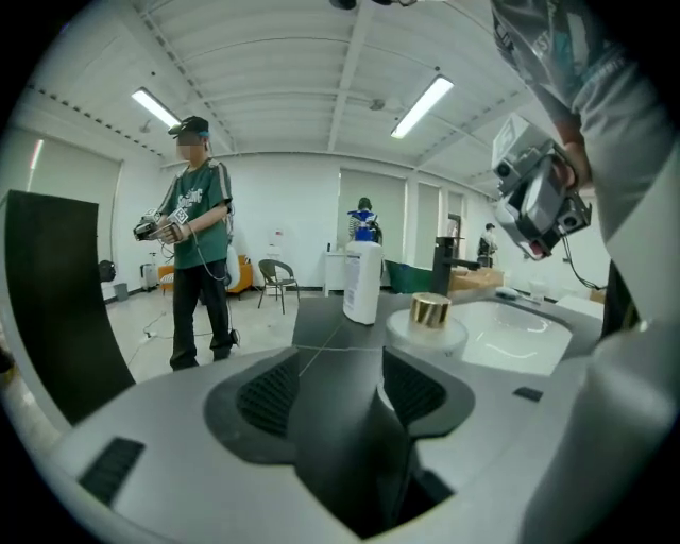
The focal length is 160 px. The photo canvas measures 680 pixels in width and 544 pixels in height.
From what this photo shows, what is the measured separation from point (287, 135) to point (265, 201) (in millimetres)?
1229

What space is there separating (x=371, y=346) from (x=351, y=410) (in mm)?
100

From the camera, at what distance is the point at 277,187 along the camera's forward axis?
8.671ft

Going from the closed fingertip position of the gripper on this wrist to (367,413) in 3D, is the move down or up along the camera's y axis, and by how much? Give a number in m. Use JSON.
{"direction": "down", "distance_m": 0.067}

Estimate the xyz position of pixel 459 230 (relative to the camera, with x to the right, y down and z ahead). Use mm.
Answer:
(3205, -1088, 3709)

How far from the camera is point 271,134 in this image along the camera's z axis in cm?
212.2

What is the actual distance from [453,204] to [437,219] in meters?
0.765

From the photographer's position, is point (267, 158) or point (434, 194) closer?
point (267, 158)

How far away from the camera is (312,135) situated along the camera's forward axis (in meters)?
2.245

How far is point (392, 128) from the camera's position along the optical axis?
77.10 inches

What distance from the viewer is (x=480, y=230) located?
3.612m

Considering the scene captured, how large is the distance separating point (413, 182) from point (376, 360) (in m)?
3.865

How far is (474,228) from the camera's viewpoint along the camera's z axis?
3567 mm

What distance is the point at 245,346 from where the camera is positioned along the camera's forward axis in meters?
1.198

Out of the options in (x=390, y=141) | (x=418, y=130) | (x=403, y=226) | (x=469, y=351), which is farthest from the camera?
(x=403, y=226)

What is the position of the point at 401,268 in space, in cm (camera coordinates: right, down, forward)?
(102.8, -3.3, 264.6)

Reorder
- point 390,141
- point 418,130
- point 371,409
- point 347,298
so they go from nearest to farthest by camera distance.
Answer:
1. point 371,409
2. point 347,298
3. point 418,130
4. point 390,141

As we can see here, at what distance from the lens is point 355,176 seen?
2.939m

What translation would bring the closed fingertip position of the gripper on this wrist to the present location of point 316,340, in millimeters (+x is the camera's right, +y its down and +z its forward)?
(-43, 46, 105)

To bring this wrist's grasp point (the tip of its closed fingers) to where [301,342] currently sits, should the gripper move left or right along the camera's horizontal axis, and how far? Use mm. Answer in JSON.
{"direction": "left", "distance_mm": 62}

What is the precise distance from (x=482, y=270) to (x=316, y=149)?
3771mm

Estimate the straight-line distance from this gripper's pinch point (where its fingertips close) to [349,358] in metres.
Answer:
0.088

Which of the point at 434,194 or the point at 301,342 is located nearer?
the point at 301,342

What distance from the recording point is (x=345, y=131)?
2.140 m

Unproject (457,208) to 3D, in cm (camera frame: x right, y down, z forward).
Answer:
(304.8, -161.0, 352.4)

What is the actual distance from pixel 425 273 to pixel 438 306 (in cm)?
301.2

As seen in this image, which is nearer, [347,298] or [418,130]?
[347,298]
